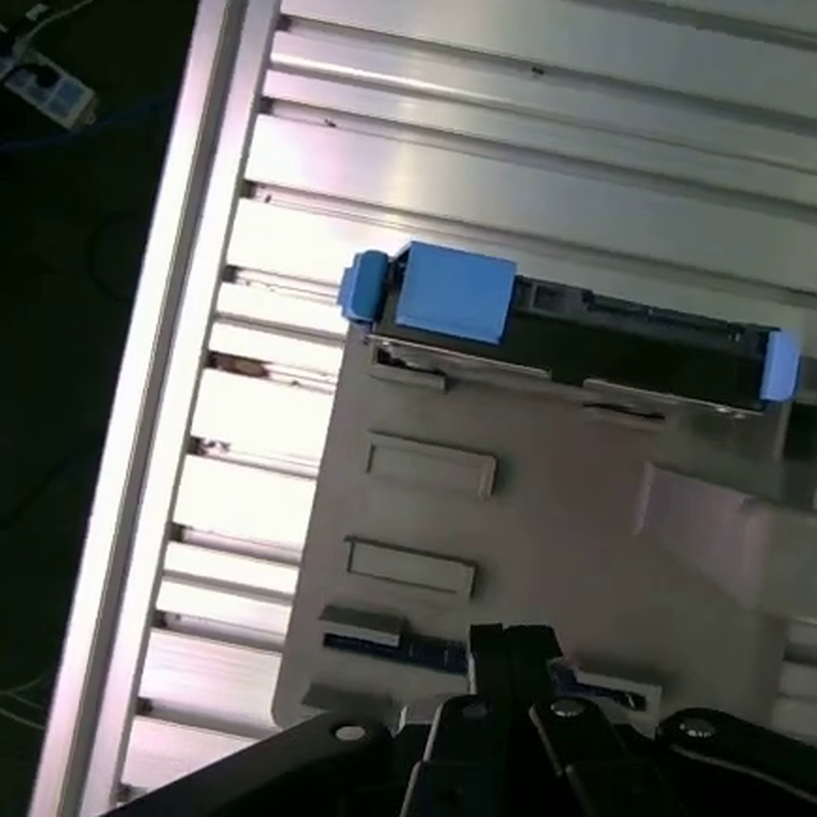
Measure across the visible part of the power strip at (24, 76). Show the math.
True size: about 7.3 cm
Endpoints: (13, 93), (40, 54)
Size in the image = sqrt((40 - 13)^2 + (93 - 54)^2) = 47 px
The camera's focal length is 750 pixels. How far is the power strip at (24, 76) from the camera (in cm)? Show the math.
Depth = focal length * true size / size in the image = 750 * 7.3 / 47 = 116.5 cm
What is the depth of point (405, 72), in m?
0.345
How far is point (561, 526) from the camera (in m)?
0.329
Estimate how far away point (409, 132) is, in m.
0.345
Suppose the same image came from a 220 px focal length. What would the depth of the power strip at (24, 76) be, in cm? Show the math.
Depth = focal length * true size / size in the image = 220 * 7.3 / 47 = 34.2 cm
